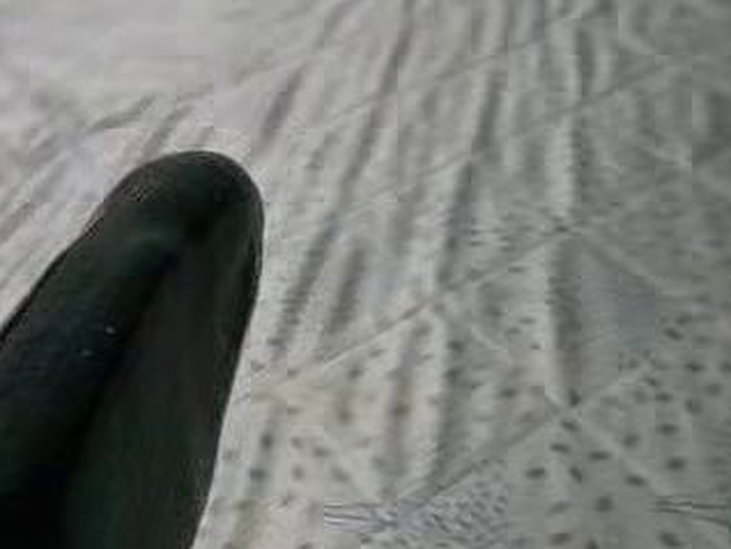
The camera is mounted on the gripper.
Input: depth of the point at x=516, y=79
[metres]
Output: Roughly 0.669 m.
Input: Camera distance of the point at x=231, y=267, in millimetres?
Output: Estimated at 96 mm.
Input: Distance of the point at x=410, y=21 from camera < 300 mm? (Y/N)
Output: N.
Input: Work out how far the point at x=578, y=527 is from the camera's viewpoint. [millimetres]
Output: About 395 mm from the camera.
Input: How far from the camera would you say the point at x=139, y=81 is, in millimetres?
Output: Somewhere near 727 mm.
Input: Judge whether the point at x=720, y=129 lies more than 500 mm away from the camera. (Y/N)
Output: Y.
